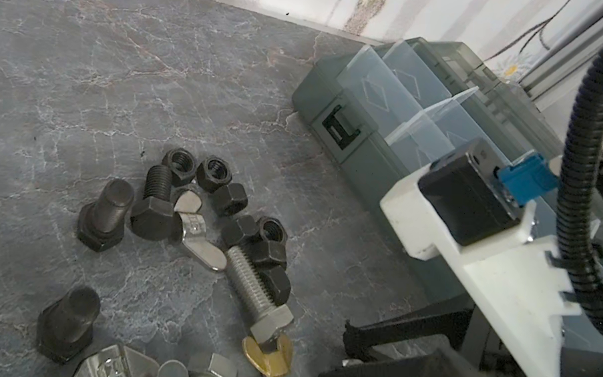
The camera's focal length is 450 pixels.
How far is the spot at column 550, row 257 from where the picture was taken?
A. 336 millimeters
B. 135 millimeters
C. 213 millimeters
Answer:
C
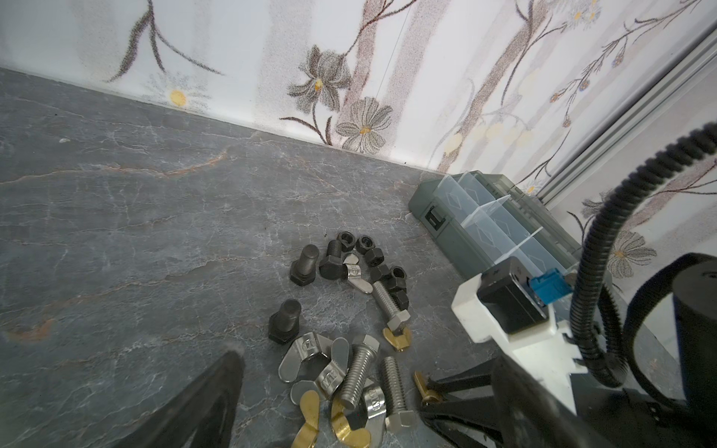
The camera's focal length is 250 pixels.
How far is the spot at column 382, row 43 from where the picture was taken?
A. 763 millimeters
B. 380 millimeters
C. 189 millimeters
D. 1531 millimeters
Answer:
B
